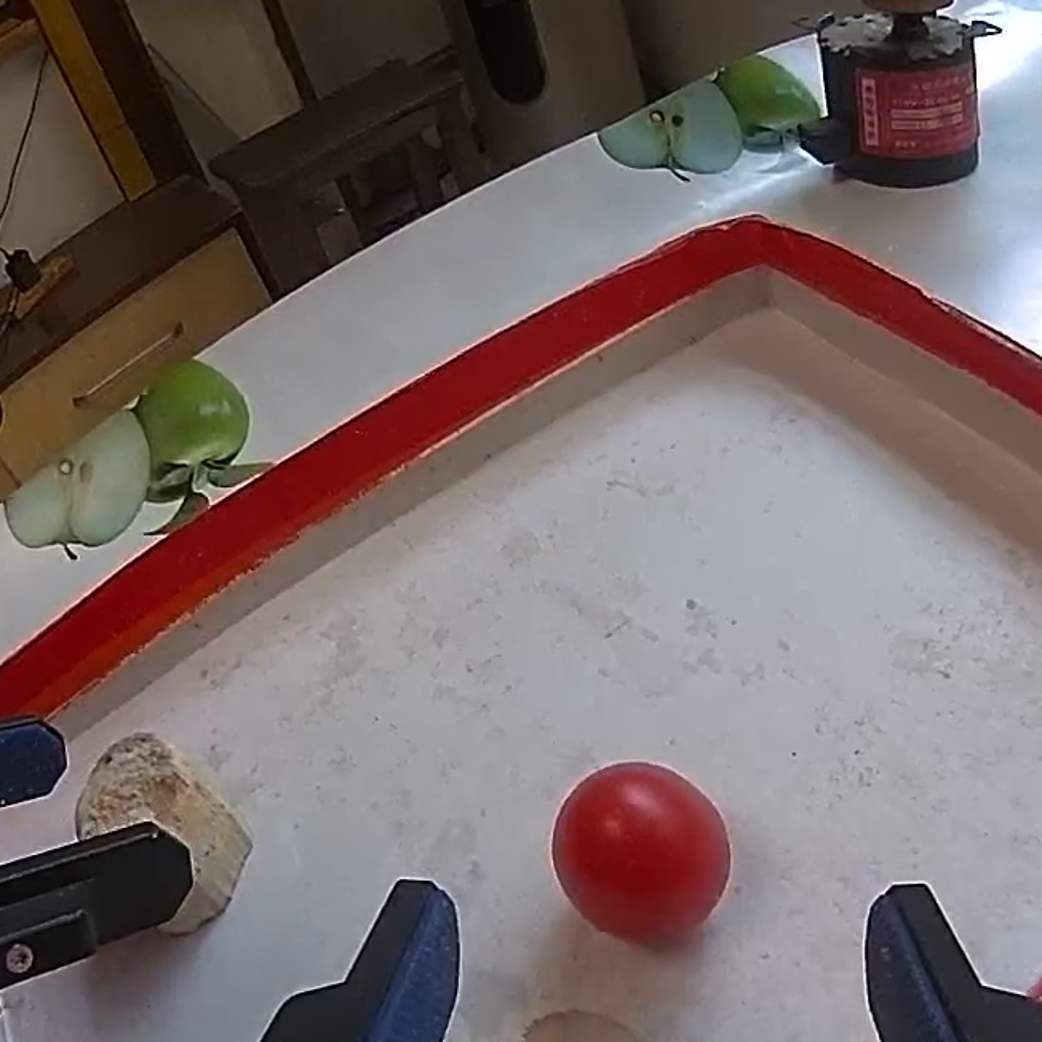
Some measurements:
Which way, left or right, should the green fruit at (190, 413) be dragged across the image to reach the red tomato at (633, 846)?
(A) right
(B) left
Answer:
A
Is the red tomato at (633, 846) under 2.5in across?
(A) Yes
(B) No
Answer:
A
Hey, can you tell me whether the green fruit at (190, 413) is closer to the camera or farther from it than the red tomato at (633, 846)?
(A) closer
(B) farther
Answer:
B
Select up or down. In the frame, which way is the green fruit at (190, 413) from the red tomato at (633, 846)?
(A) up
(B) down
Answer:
A
